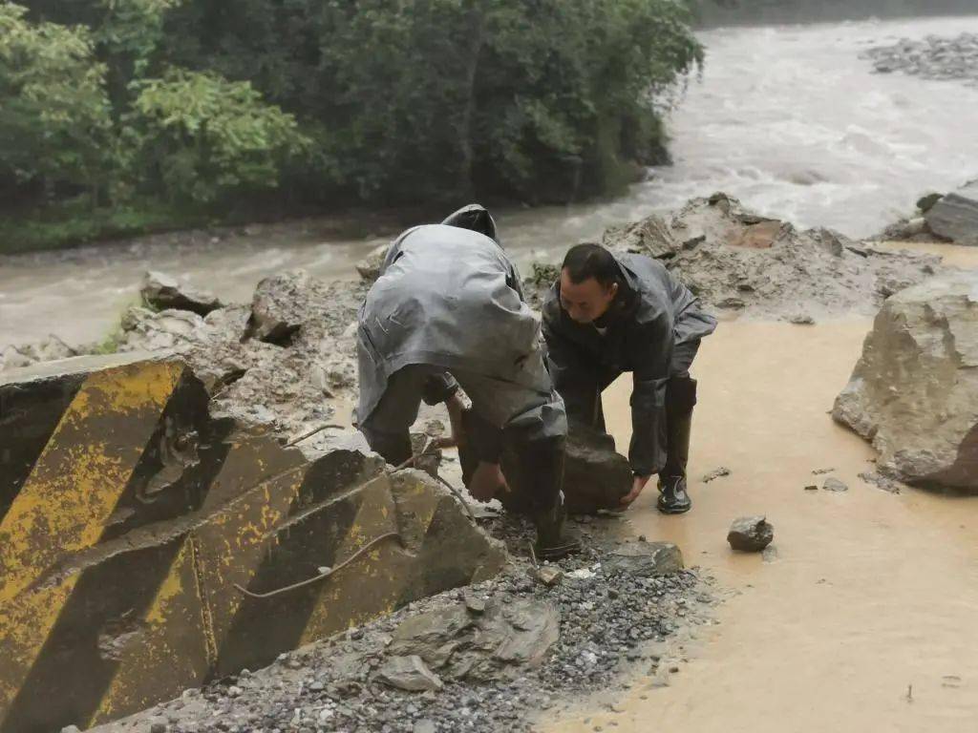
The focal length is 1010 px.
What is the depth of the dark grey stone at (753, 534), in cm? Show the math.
Opposite edges: (727, 534), (773, 534)
Physical size ≈ 18.2 cm
Size in the image = 773 − 727 = 46 px
Depth = focal length × physical size / size in the image = 1010 × 18.2 / 46 = 399.6 cm
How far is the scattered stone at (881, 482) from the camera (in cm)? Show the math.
Opposite edges: (860, 473), (900, 492)
Physical size ≈ 20.9 cm
Size in the image = √((900 − 860)² + (492 − 473)²) = 44 px
Depth = focal length × physical size / size in the image = 1010 × 20.9 / 44 = 479.8 cm
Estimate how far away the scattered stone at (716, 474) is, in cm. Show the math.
Opposite edges: (702, 480), (730, 470)
Physical size ≈ 14.8 cm
Size in the image = √((730 − 702)² + (480 − 470)²) = 30 px
Depth = focal length × physical size / size in the image = 1010 × 14.8 / 30 = 498.3 cm
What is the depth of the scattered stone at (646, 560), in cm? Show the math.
Opposite edges: (600, 557), (682, 557)
Physical size ≈ 30.5 cm
Size in the image = 682 − 600 = 82 px
Depth = focal length × physical size / size in the image = 1010 × 30.5 / 82 = 375.7 cm
